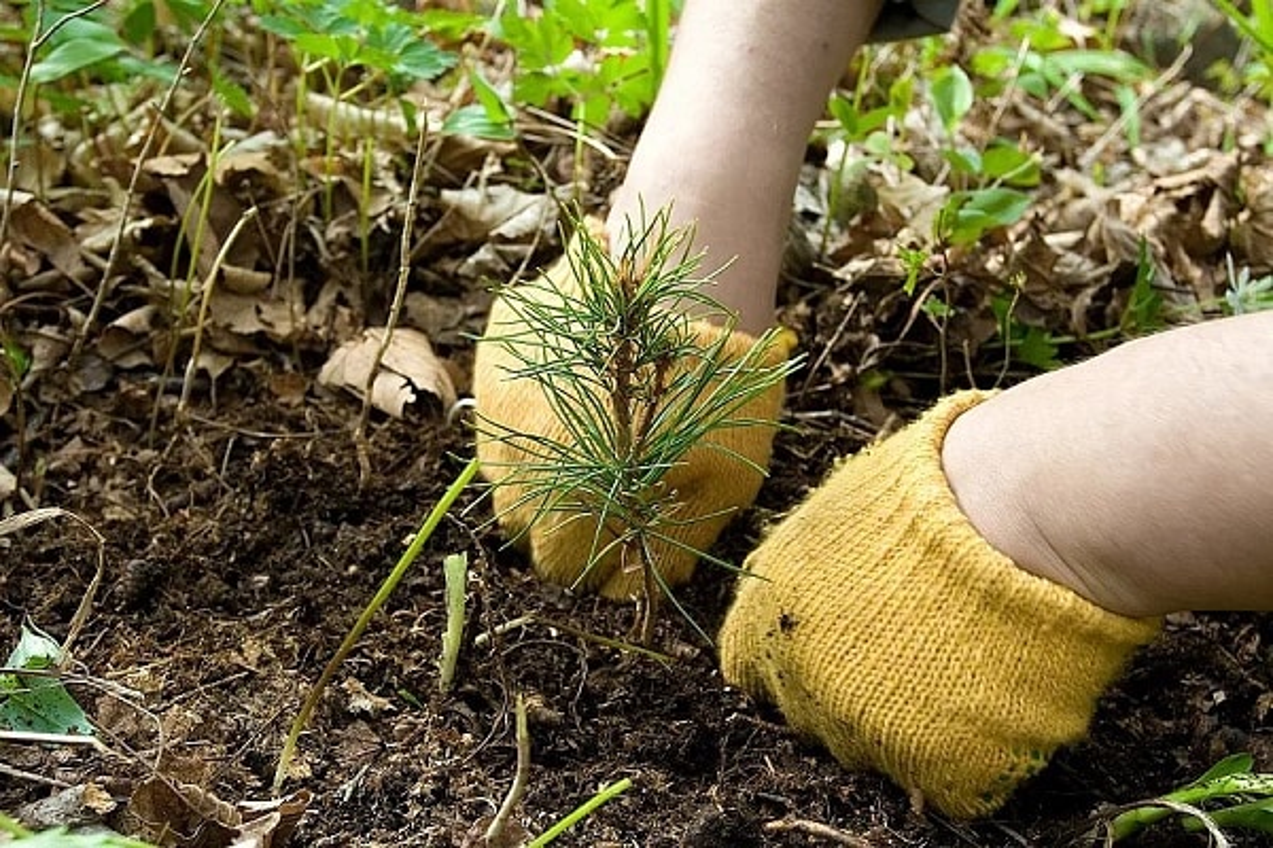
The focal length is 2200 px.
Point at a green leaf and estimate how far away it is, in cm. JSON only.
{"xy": [1100, 64], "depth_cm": 118.4}
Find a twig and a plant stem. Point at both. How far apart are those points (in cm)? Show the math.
Twig: at (397, 297), depth ≈ 75.8 cm
Plant stem: at (365, 617), depth ≈ 66.9 cm
Offset across the image ≈ 10.2 cm
Depth offset = 75.8 - 66.9 = 8.9 cm
Distance = sqrt(offset across the image^2 + depth offset^2) = sqrt(10.2^2 + 8.9^2) = 13.5 cm
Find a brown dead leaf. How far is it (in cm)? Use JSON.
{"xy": [393, 374], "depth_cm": 86.7}
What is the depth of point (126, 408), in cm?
85.4
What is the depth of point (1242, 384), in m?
0.65
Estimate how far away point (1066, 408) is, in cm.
69.3
